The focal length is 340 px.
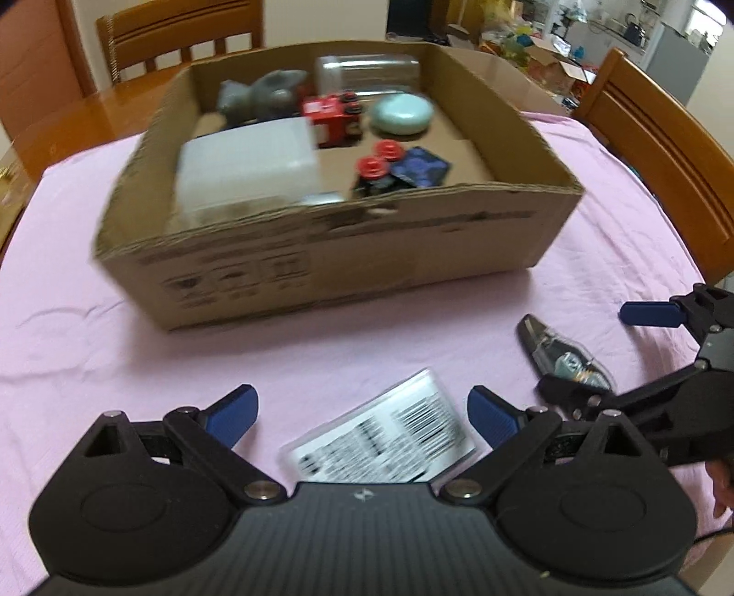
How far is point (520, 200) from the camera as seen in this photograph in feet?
0.477

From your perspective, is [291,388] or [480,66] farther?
[480,66]

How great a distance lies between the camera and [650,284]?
0.722 ft

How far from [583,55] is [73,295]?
5062 mm

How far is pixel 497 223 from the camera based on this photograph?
0.159 meters

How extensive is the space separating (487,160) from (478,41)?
11.987 feet

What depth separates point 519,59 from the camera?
229.5 cm

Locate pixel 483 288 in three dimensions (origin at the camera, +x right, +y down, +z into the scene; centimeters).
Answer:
(7.6, -1.3, 20.8)

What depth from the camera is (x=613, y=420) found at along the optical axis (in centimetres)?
7.7

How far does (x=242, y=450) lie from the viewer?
152 millimetres

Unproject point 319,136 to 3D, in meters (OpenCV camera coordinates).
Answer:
(-0.033, -0.129, 0.233)

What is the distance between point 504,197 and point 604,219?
196 mm

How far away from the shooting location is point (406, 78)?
0.858 ft

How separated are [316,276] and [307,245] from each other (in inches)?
0.93

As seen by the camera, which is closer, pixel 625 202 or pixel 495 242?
pixel 495 242

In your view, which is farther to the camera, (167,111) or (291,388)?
(167,111)

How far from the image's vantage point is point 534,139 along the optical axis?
180 millimetres

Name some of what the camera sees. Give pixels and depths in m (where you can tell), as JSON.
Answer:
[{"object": "barcode label", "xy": [380, 440], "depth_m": 0.151}, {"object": "clear correction tape dispenser", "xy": [559, 353]}, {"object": "cardboard box", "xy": [348, 256], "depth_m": 0.156}]
